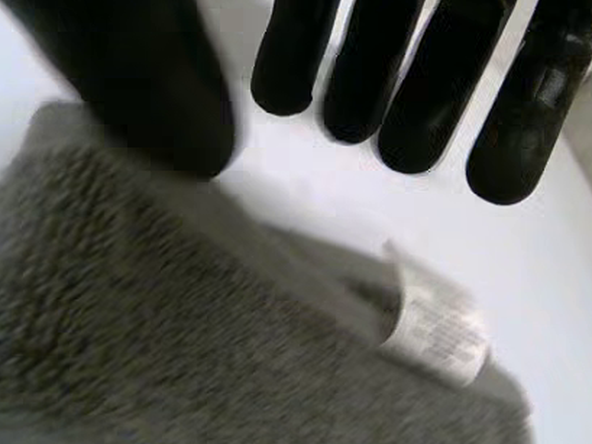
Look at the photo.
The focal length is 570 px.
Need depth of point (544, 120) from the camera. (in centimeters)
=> The depth is 10.9 cm.
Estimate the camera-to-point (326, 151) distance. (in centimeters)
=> Roughly 28.9 cm from the viewpoint.
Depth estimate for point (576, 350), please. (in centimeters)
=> Close to 37.7 cm.
